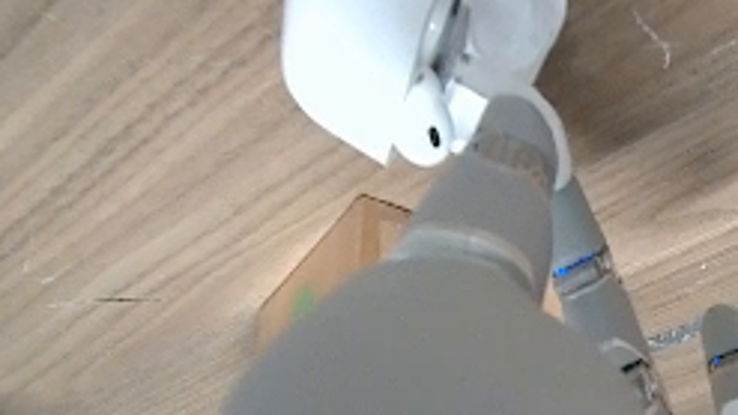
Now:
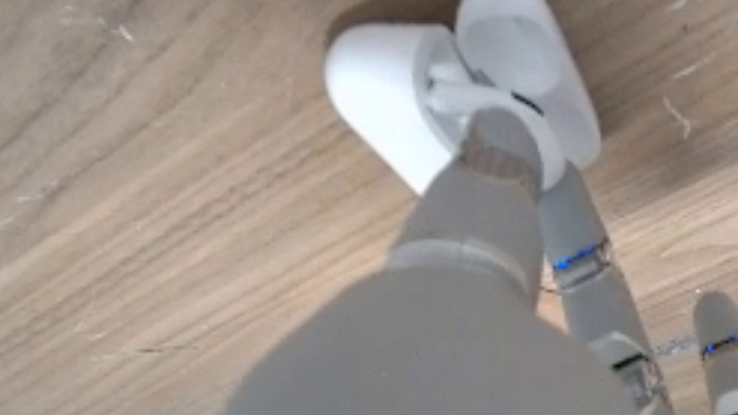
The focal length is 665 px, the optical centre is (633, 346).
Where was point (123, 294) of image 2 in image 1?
[64, 230]
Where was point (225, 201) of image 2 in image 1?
[148, 121]
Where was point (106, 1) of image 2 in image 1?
out of view
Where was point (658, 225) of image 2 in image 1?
[648, 180]
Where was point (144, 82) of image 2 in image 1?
out of view
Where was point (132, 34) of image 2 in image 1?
out of view
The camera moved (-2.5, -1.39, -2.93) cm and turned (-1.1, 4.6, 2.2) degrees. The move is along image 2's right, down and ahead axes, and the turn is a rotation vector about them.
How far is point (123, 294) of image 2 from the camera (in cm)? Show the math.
Match in image 1: (64, 230)
Lens distortion: small, but non-square pixels can throw off triangulation
Depth: about 22.0 cm
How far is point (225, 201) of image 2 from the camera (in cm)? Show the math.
Match in image 1: (148, 121)
Lens distortion: small, but non-square pixels can throw off triangulation
Depth: about 19.1 cm
